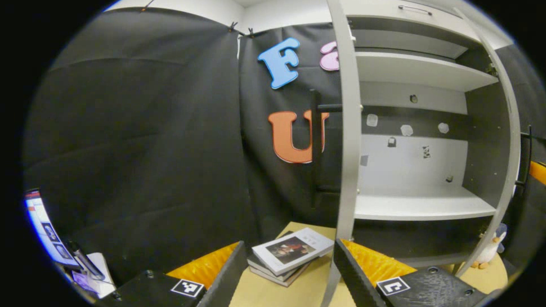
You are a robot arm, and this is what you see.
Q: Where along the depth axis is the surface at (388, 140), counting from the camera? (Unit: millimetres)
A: 535 millimetres
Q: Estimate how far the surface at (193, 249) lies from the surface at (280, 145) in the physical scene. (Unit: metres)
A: 0.792 metres
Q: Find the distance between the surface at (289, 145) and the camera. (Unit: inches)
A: 38.4 inches
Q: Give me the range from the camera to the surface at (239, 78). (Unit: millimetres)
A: 1001 millimetres
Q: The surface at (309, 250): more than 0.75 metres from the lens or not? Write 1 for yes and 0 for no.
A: 0
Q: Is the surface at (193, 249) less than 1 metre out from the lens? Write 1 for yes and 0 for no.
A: 1
